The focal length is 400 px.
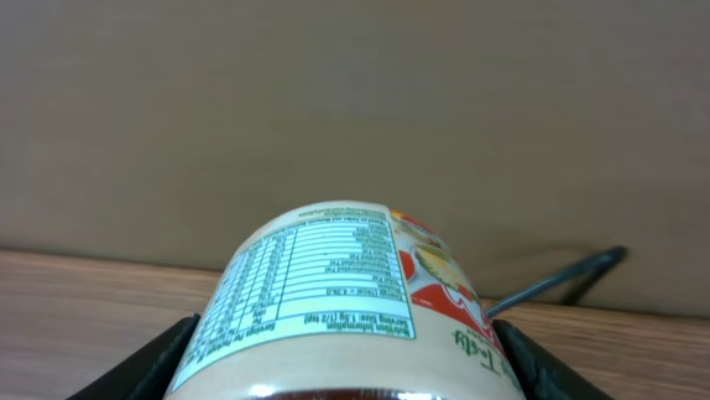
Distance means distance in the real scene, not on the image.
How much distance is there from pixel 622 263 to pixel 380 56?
0.521ft

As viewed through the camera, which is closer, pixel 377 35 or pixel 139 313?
pixel 377 35

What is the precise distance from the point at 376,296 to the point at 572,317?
0.210 meters

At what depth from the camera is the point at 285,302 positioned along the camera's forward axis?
0.065m

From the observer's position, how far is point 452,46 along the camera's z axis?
0.143m

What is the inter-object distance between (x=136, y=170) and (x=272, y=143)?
0.094 metres

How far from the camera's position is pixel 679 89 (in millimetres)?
138

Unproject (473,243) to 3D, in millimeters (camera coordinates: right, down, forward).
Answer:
(62, 23, 214)

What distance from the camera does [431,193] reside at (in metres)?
0.195

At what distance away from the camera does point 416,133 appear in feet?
0.564

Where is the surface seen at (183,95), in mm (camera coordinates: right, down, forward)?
(-80, -48, 183)

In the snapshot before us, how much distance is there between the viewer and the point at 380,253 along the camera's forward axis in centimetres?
7.7

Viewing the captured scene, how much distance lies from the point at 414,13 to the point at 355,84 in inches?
1.44

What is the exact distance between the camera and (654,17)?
124 millimetres

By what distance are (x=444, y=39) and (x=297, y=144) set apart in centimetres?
8.2

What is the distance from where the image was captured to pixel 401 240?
83mm

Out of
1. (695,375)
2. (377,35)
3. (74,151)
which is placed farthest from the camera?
(74,151)

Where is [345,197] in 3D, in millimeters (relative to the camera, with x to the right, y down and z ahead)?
(-5, -1, 209)

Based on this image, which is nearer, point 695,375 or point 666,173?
point 666,173

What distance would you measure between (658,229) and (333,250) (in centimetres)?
17.7

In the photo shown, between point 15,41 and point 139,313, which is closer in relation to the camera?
point 15,41

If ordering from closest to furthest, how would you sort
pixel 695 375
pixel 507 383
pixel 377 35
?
pixel 507 383, pixel 377 35, pixel 695 375

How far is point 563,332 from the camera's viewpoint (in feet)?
0.739
